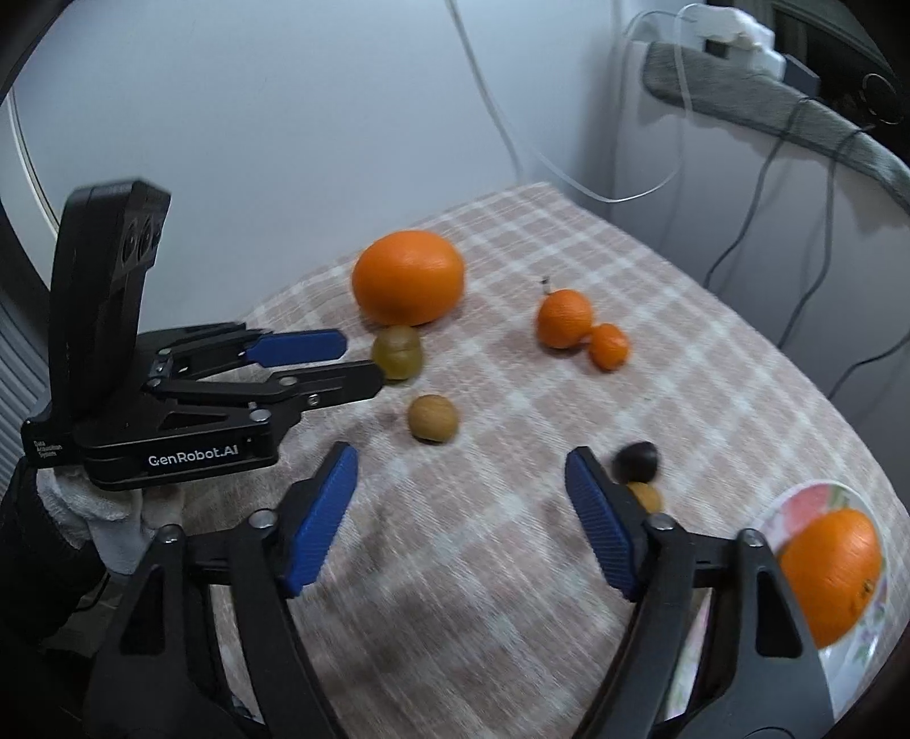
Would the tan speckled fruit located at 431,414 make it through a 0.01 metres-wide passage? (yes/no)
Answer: No
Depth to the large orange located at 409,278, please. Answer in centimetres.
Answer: That's 20.4 centimetres.
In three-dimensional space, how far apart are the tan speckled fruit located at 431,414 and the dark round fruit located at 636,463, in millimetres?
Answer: It comes to 105 millimetres.
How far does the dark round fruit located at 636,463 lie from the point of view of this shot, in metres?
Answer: It's about 0.146 metres away.
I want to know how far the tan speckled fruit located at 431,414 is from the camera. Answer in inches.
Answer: Looks like 6.9 inches.
